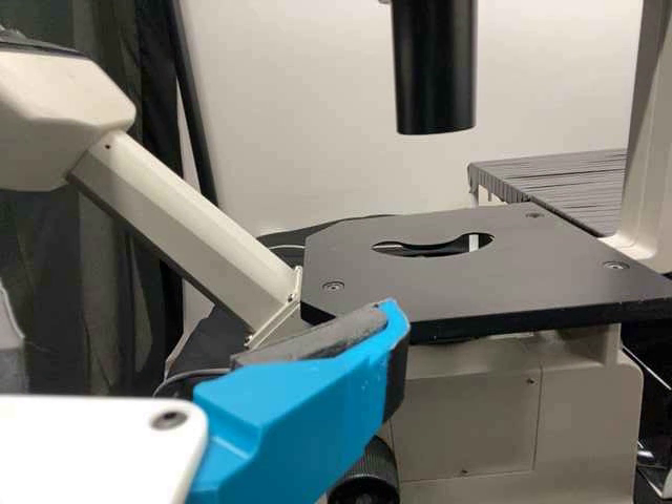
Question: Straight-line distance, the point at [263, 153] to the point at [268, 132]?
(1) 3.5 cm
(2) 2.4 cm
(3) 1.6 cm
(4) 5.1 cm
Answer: 4

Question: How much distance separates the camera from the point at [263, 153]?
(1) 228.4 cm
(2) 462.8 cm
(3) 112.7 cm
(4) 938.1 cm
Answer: 3

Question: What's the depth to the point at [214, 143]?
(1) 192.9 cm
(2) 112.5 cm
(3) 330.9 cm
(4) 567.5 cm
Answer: 2

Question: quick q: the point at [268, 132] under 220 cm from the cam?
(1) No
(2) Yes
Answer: 2

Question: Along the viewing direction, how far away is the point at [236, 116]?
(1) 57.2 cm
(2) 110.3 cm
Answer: 2

